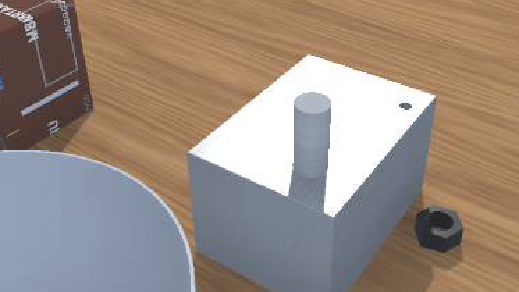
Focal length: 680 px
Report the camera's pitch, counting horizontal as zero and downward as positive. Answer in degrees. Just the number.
38

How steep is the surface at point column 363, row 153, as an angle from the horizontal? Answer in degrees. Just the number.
0

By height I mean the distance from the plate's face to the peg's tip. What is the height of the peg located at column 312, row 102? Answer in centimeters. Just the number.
3.1

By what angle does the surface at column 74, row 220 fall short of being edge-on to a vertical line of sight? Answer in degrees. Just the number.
7

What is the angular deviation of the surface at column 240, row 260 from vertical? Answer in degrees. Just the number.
0

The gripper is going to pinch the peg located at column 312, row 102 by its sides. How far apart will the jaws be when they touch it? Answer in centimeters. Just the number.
1.4

